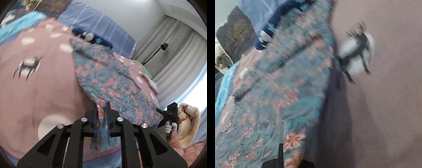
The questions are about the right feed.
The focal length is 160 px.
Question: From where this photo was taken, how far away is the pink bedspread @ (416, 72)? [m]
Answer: about 0.140 m

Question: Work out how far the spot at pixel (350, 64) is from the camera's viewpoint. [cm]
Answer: about 22.2 cm

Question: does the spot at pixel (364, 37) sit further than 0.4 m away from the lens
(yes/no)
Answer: no

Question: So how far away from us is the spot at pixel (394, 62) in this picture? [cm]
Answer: about 16.6 cm

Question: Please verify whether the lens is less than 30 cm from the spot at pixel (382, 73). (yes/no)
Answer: yes

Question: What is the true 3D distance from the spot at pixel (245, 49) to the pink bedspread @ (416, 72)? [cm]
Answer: about 150.5 cm

